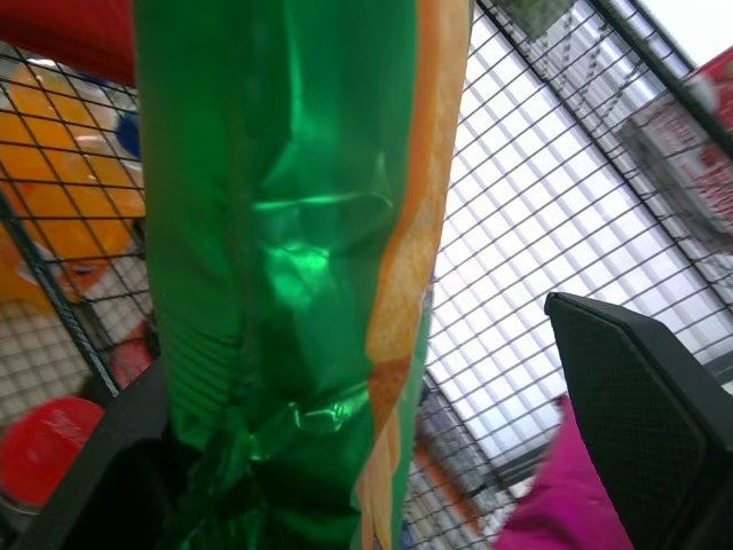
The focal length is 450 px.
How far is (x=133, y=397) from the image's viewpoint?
0.233 ft

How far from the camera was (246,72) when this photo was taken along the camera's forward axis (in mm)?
38

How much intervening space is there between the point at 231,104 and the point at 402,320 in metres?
0.037

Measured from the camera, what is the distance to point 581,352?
0.088 metres

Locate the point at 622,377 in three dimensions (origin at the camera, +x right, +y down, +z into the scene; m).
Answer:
(0.043, 0.017, 0.074)

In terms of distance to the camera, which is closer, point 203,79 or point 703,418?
point 203,79

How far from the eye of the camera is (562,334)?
97 millimetres

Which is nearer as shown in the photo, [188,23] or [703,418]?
[188,23]

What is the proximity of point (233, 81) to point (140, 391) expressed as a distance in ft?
0.179

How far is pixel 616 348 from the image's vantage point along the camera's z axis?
7.6cm

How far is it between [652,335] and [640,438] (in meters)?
0.016

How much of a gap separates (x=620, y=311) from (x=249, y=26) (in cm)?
7.8

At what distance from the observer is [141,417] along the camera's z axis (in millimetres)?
67

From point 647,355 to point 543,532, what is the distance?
0.417 feet

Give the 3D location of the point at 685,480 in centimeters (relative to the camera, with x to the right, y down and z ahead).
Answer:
(4.4, 2.8, 6.1)

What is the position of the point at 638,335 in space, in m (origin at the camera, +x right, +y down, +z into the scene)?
(0.045, 0.010, 0.072)

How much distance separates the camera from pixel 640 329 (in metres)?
0.074

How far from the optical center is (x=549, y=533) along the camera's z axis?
16.4 centimetres

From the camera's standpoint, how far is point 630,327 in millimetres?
74

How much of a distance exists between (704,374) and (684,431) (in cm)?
1.1
